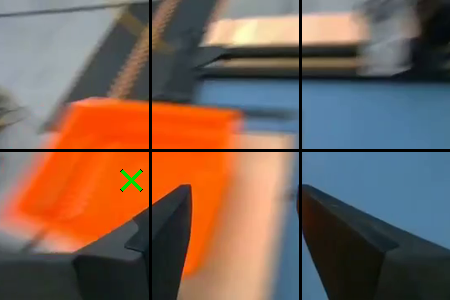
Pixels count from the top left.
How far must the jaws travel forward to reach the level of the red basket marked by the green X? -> About 0.138 m.
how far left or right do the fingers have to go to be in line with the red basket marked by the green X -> It's 0.096 m to the left.
